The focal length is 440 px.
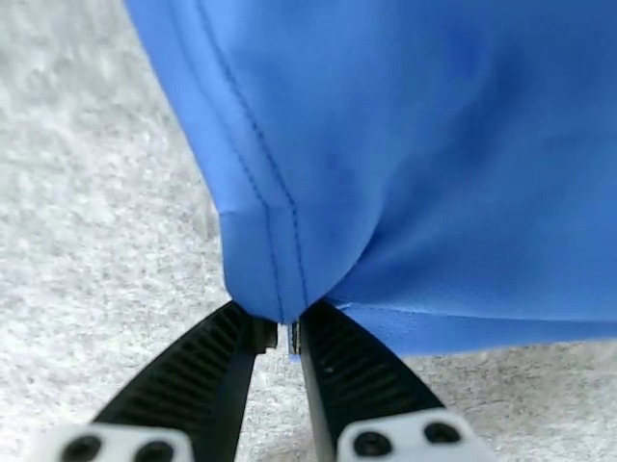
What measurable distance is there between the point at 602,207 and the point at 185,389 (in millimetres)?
109

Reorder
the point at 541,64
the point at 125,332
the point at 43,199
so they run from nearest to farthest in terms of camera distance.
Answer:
1. the point at 541,64
2. the point at 43,199
3. the point at 125,332

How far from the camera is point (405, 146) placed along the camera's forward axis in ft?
0.34

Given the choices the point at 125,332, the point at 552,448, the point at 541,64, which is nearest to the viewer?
the point at 541,64

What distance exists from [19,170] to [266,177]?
65mm

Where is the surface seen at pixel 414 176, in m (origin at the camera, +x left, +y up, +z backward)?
(-0.029, 0.012, -0.109)

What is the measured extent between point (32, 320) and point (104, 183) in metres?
0.07

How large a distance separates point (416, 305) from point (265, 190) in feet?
0.19

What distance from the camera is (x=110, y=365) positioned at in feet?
0.55

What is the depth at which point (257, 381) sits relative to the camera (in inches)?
6.79

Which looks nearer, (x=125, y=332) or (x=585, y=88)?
(x=585, y=88)

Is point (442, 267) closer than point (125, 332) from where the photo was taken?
Yes

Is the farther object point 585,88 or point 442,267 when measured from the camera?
point 442,267

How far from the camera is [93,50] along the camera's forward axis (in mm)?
94

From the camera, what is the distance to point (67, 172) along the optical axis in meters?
0.11

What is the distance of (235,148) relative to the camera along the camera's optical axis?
0.329 feet

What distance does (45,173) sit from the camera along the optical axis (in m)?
0.11

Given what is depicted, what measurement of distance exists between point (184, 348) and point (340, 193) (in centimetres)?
5.1

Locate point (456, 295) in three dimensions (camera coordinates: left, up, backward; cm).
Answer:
(-4.6, -2.0, -12.6)

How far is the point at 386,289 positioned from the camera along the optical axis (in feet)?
0.41

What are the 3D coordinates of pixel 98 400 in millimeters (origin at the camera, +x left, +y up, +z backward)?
(83, -73, -184)

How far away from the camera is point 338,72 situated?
0.305ft

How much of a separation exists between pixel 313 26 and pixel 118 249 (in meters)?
0.09
